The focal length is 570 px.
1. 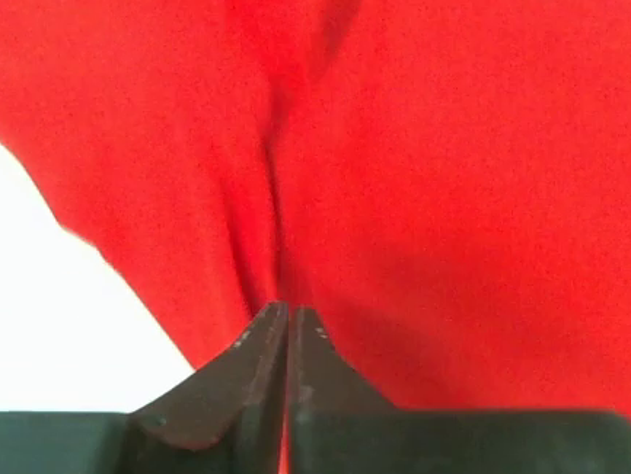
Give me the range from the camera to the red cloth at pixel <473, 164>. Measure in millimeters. 198
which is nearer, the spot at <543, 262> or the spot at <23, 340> spot at <543, 262>
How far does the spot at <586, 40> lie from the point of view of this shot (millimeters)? 184
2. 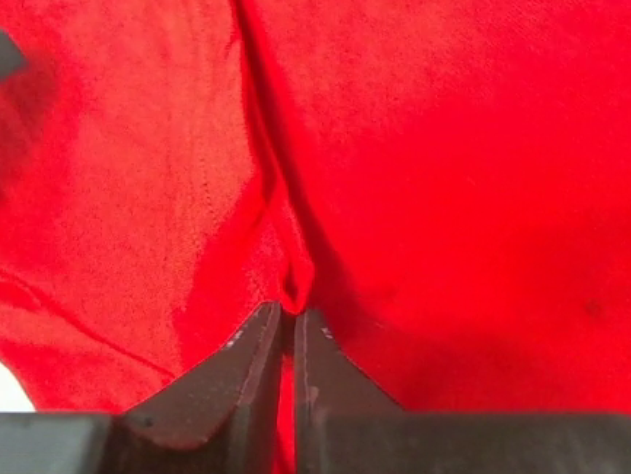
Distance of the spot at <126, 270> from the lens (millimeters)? 208
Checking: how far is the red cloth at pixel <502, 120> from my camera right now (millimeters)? 141
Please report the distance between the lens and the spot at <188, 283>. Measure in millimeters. 185
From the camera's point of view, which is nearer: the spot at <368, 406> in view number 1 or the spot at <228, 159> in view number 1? spot at <368, 406> in view number 1
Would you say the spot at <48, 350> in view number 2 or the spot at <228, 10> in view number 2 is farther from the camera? spot at <48, 350> in view number 2
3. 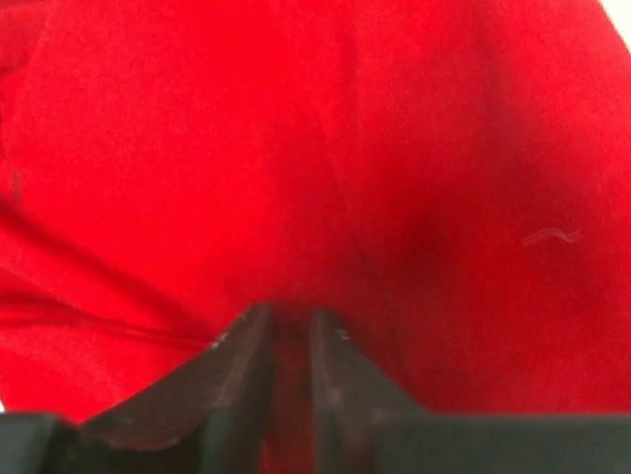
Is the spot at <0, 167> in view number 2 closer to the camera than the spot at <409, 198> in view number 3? no
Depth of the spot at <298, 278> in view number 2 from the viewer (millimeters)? 165
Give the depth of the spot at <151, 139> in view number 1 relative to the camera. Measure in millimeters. 232
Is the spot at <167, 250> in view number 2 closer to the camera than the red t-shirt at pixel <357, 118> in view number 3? no
